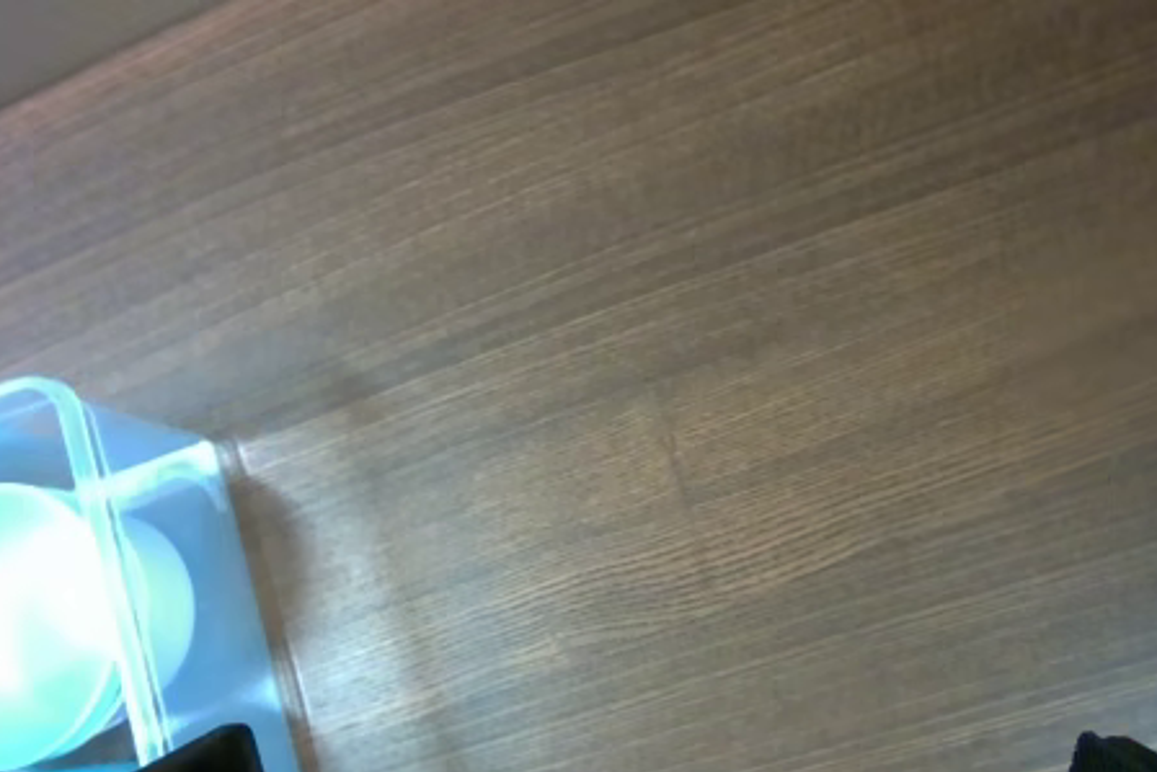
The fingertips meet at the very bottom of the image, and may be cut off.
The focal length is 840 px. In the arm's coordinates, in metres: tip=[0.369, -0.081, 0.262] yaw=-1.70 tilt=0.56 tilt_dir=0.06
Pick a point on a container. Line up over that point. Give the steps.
Container: at (78, 628)
Going straight down, the gripper lands at: (763, 614)
Error right in the picture: about -0.322 m
Error up in the picture: about -0.012 m
Picture right, in the arm's axes = (cos(yaw), sin(yaw)) = (cos(-1.70), sin(-1.70)) = (-0.129, -0.992)
Picture up, in the arm's axes = (-sin(yaw), cos(yaw)) = (0.992, -0.129)
Move = error right * picture right + error up * picture up = -0.322 * (-0.129, -0.992) + (-0.012) * (0.992, -0.129) = (0.030, 0.321) m
Goal = tip + move = (0.369, -0.081) + (0.030, 0.321) = (0.399, 0.240) m
Distance to move = sqrt(0.030^2 + 0.321^2) = 0.322 m
Lined up before the move (within 0.02 m)? 0.322 >= 0.02, so no
